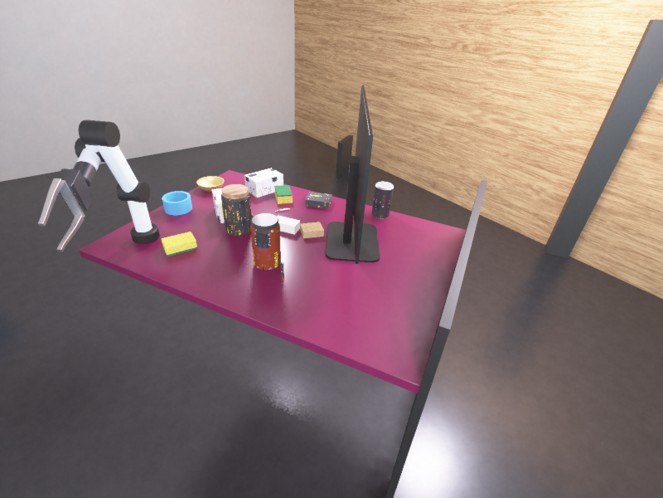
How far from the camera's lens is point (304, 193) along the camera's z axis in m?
1.476

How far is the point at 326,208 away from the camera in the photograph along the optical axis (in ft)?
4.530

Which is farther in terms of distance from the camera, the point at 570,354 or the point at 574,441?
the point at 570,354

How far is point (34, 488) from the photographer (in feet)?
4.380

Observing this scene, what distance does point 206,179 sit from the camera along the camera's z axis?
4.864 feet

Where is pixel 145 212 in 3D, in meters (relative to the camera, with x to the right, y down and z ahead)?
(-0.558, -0.111, 1.096)

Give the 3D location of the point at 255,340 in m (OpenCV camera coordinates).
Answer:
(-0.406, 0.491, 1.957)

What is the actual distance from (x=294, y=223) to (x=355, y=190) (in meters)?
0.259

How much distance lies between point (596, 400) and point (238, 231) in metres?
1.860

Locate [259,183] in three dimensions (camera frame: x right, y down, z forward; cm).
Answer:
(-27.5, -25.0, 140.3)

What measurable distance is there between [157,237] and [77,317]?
4.256 ft

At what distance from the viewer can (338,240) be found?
118.7 centimetres

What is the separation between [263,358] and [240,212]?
0.988m

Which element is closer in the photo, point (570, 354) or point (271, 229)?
point (271, 229)

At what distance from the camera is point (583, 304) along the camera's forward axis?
234.6cm

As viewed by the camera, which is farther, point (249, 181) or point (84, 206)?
point (249, 181)

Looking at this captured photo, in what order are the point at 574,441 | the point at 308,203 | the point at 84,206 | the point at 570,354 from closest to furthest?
the point at 84,206, the point at 308,203, the point at 574,441, the point at 570,354

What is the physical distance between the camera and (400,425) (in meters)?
1.609

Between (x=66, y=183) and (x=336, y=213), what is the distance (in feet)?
2.669

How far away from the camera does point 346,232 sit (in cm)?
115.1

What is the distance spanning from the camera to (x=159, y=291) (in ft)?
7.322

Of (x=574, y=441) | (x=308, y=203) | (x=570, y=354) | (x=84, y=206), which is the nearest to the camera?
(x=84, y=206)

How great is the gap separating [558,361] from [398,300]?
149.3cm
